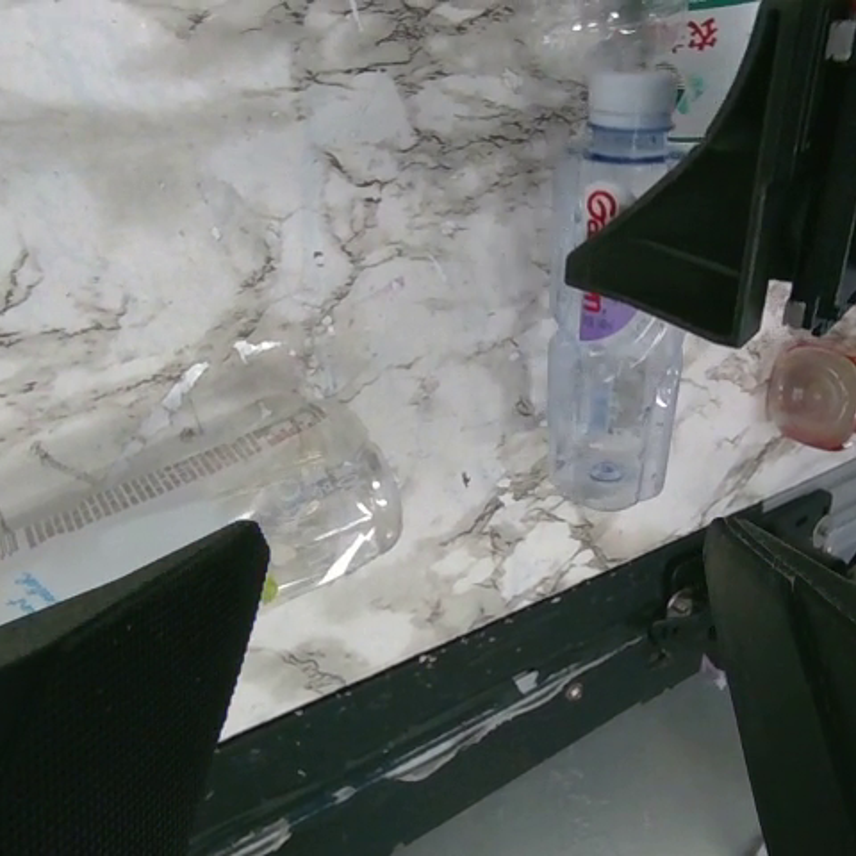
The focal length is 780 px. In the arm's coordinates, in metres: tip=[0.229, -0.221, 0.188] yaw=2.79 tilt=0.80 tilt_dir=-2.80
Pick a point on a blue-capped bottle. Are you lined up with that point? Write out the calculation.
Blue-capped bottle: at (616, 348)
Going straight down, the gripper lands at: (183, 338)
Gap right in the image ≈ 0.142 m
Gap up in the image ≈ -0.012 m
Image right, in the arm's axes = (cos(yaw), sin(yaw)) = (cos(2.79), sin(2.79)) = (-0.939, 0.344)
Image up, in the arm's axes = (-sin(yaw), cos(yaw)) = (-0.344, -0.939)
Move = gap right × image right + gap up × image up = 0.142 × (-0.939, 0.344) + (-0.012) × (-0.344, -0.939) = (-0.129, 0.060) m
Goal = tip + move = (0.229, -0.221) + (-0.129, 0.060) = (0.100, -0.161) m
Length of the move = √((-0.129)² + 0.060²) = 0.142 m
Lined up (within 0.02 m)? 0.142 ≥ 0.02, so no
